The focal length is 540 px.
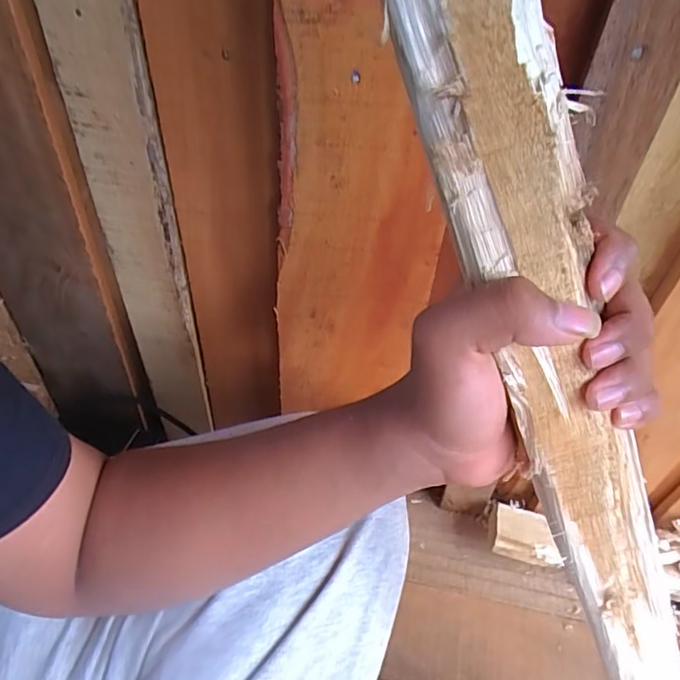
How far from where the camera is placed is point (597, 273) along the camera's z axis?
20.1cm

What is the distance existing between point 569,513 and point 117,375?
457mm

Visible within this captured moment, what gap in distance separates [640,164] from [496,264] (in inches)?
7.50

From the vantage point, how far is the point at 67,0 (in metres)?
0.307

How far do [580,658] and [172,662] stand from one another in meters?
0.399

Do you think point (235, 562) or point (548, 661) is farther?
point (548, 661)

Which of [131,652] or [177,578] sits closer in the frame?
[177,578]

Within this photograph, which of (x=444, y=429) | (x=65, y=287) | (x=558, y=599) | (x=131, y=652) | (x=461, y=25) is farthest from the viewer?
(x=558, y=599)

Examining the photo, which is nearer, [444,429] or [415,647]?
[444,429]

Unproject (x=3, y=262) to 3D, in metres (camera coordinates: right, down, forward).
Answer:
(-0.298, -0.069, 0.475)

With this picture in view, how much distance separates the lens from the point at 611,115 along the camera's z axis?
0.305 meters

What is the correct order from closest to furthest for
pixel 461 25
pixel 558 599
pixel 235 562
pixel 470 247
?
pixel 461 25, pixel 470 247, pixel 235 562, pixel 558 599

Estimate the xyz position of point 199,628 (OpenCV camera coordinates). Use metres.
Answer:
(-0.086, 0.177, 0.329)

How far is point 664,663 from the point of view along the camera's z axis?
28.5 centimetres

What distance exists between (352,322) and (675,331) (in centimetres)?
23.7

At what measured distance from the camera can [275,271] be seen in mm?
421

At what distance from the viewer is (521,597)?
0.550 metres

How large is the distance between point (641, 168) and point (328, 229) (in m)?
0.201

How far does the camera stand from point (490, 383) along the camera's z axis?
208 millimetres

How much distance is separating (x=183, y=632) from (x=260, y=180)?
11.52 inches

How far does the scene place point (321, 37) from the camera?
29.7cm

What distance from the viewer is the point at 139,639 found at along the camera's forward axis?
33.5 centimetres

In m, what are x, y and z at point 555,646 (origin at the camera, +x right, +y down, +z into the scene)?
(0.210, 0.298, 0.521)
